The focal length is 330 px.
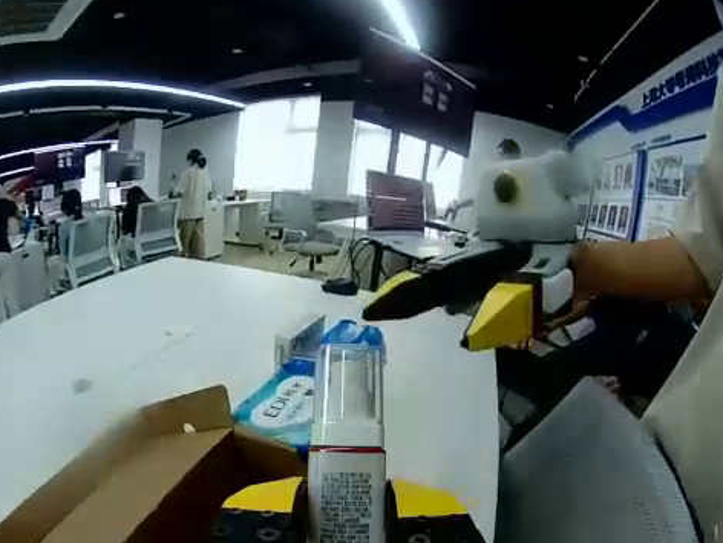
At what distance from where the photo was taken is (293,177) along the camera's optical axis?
15.683 ft

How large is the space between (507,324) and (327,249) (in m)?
2.898

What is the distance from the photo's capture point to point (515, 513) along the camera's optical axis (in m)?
0.253

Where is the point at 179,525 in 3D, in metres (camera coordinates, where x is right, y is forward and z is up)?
(-0.135, 0.154, -0.180)

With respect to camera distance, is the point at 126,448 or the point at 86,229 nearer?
the point at 126,448

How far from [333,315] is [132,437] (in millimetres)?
504

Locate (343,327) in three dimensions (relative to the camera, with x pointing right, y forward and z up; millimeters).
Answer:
(-28, 514, -90)

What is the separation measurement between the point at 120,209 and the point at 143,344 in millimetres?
2992

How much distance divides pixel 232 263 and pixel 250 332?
3.524m

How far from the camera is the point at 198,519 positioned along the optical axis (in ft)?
0.568

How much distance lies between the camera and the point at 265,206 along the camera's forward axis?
4559mm

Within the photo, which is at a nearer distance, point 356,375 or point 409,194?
point 356,375

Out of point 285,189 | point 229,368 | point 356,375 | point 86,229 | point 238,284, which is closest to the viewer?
point 356,375

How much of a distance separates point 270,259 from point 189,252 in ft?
3.508

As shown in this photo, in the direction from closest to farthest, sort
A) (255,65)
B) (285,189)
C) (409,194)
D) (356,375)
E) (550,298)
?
(356,375)
(550,298)
(409,194)
(255,65)
(285,189)

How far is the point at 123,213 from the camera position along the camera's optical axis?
2.452 meters

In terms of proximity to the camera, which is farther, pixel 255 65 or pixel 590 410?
pixel 255 65

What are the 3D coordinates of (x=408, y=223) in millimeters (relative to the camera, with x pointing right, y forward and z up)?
(186, 1280, 196)

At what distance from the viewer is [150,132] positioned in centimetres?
452.3

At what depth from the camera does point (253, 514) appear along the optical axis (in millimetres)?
66

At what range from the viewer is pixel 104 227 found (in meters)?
1.998

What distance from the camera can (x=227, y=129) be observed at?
190.07 inches

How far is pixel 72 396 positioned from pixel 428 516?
0.530m
